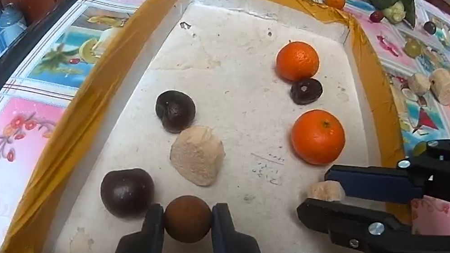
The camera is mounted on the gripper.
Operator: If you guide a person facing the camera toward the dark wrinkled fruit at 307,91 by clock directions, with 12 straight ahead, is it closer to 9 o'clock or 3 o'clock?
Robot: 9 o'clock.
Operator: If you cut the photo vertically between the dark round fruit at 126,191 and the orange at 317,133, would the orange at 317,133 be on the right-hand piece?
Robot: Yes.
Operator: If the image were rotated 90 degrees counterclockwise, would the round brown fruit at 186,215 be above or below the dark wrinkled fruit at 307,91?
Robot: Below.
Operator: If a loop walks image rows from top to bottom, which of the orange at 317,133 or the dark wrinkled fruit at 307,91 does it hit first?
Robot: The dark wrinkled fruit.
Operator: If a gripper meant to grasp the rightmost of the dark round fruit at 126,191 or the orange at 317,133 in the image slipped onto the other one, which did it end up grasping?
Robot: The dark round fruit.
